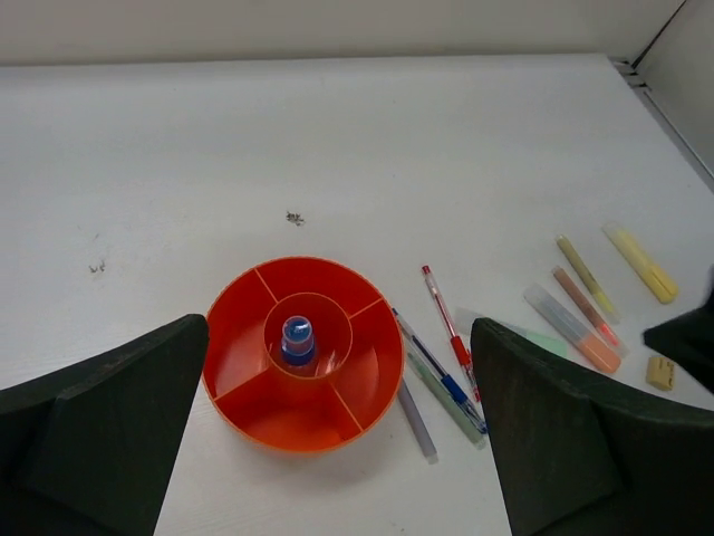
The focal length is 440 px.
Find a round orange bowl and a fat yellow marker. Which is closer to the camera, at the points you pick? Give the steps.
Round orange bowl: pixel (318, 412), depth ≈ 35.9 cm
Fat yellow marker: pixel (655, 278), depth ≈ 51.5 cm
Comparison: 35.9 < 51.5
Closer: round orange bowl
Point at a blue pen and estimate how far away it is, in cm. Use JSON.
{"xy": [457, 393], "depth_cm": 40.9}
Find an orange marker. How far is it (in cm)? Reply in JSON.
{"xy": [569, 326], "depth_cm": 46.6}
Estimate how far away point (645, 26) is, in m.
0.738
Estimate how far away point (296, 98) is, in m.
0.561
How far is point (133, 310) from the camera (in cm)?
39.7
